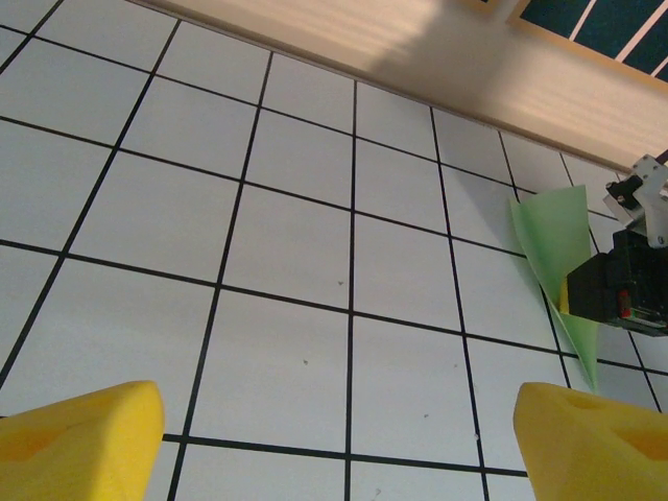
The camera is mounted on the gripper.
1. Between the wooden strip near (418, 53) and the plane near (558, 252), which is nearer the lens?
plane
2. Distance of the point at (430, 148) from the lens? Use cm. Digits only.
46.0
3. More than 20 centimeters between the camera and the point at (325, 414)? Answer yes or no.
yes
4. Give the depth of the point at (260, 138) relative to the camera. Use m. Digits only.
0.379
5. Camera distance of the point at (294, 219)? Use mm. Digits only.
343
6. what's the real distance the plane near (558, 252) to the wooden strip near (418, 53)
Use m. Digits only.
0.276
